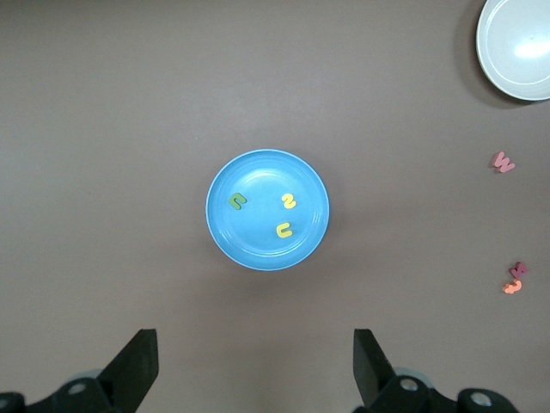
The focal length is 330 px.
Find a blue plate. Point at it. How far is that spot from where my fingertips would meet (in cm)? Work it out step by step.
Where the fingertips would meet: pixel (256, 336), depth ≈ 16.4 cm
Blue plate: pixel (258, 245), depth ≈ 55.9 cm
Forward = object depth − fingertip depth = 55.9 − 16.4 = 39.5 cm
Right of the fingertips ≈ -2.2 cm
Down from the fingertips ≈ -0.3 cm
Total distance = √(forward² + right² + down²) = √(39.5² + (-2.2)² + (-0.3)²) = 39.6 cm
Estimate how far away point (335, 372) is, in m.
0.605
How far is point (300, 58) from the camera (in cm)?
52.6
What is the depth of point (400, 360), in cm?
60.4
